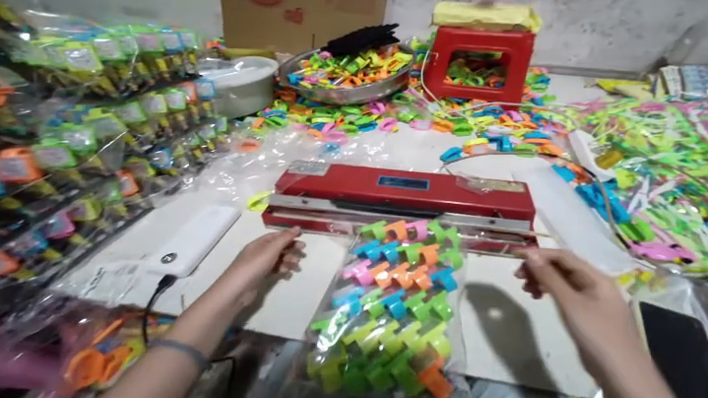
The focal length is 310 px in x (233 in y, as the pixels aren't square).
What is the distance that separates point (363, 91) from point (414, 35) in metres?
0.595

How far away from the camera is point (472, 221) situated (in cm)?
46.9

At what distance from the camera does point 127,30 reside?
45.1 cm

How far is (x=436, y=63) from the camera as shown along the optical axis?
727mm

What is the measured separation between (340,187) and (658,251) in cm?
54.4

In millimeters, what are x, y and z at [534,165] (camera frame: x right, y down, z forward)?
(410, -94, 651)

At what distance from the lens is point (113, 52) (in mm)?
445

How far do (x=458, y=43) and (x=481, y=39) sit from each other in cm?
5.9

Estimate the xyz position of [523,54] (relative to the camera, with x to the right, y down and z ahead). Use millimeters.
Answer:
(431, -477, 641)

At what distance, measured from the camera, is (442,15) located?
633mm

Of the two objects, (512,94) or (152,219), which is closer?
(152,219)

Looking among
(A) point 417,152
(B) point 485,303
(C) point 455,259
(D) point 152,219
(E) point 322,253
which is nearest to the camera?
(C) point 455,259

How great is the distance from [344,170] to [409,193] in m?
0.140

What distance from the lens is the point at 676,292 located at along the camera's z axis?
1.463 ft

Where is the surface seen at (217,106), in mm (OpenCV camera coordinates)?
(-290, -263, 653)

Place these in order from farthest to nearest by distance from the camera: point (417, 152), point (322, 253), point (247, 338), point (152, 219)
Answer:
point (247, 338), point (417, 152), point (152, 219), point (322, 253)

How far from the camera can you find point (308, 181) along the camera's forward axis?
56.0 cm

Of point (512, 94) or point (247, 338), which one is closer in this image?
point (512, 94)

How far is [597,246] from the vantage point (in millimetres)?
512

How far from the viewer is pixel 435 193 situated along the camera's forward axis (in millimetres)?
512

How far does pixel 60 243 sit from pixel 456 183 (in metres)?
0.614

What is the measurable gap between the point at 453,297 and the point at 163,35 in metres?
0.686

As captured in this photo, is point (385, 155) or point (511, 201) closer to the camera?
point (511, 201)
